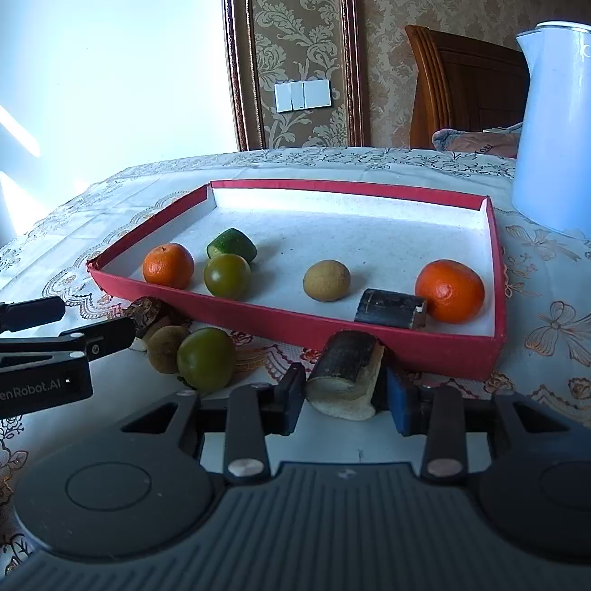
Someone says the light blue electric kettle is farther from the camera than the green fruit near x=205, y=356. Are they right? Yes
In the camera's view, which way would the light blue electric kettle need to slide to line up with the tan round fruit near x=326, y=282: left or right? Left
If you cut the photo in half but wanted to keep the green fruit near x=205, y=356, which half would you keep, left or right? Left
With the camera turning rightward, would whatever is at the centre of the current view leave the shot earlier or later than the light blue electric kettle? Earlier
If a text caption were centered exactly between the green fruit near x=205, y=356 and the tan round fruit near x=326, y=282, on which side of the caption would the tan round fruit near x=326, y=282 be: left or right? Right
If you spun the picture half a turn, which of the light blue electric kettle or the tan round fruit near x=326, y=282 would sit lower in the frame? The light blue electric kettle
